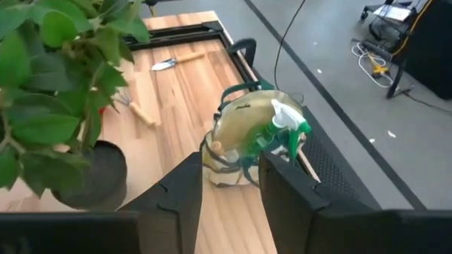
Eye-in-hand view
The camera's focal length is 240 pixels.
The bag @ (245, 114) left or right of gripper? right
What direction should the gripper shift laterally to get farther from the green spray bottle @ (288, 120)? left
